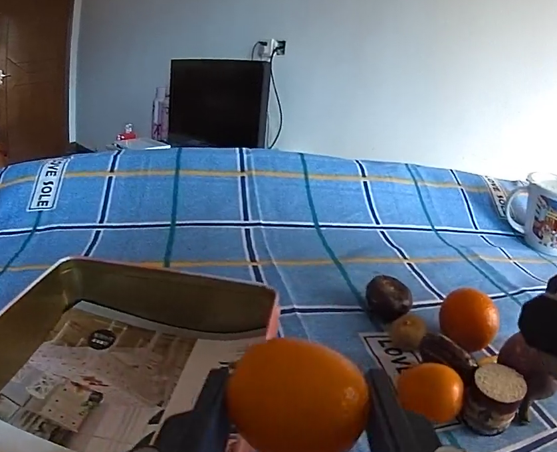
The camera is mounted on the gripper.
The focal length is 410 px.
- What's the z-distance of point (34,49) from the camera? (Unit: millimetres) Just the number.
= 3411
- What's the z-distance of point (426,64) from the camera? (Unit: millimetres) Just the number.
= 1298
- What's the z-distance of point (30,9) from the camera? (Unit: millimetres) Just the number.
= 3186
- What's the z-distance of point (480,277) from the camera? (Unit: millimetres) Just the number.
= 377
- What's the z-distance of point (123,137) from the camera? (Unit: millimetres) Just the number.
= 2362
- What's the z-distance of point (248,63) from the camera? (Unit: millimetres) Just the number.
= 1671
